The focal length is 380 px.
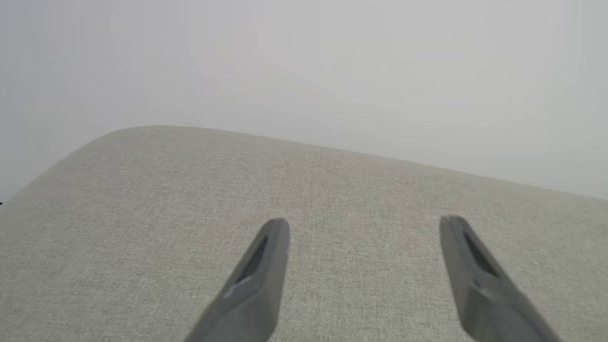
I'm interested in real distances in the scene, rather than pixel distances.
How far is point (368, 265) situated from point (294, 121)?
377mm

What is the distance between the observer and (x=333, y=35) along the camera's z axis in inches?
21.62

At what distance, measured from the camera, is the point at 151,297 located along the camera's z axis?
10.33 inches

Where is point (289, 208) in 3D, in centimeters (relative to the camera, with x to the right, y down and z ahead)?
(-1.3, 3.4, 34.9)

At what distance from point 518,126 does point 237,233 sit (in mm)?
498

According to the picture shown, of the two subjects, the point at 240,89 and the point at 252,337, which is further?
the point at 240,89

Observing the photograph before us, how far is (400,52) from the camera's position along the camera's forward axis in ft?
1.79

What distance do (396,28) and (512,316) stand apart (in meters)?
0.53

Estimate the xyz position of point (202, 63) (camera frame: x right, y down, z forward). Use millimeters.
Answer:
(-153, -164, 603)

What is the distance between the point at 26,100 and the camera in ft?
2.27

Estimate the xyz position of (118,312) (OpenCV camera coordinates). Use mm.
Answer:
(-114, 88, 253)

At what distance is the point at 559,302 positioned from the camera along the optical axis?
10.33 inches

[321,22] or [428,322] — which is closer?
[428,322]

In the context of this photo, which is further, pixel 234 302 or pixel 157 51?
pixel 157 51

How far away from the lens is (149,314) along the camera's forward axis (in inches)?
9.91

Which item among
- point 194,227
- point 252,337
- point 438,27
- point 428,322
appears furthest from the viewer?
point 438,27

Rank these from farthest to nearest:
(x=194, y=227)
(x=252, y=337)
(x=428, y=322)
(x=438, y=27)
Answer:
(x=438, y=27) → (x=194, y=227) → (x=428, y=322) → (x=252, y=337)

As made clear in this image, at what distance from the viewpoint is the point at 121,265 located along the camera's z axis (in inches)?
11.32

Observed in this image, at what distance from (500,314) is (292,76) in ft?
1.82

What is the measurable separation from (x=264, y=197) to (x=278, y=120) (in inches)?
11.33

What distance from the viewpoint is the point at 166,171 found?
0.40 meters

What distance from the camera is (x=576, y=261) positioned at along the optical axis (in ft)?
1.00
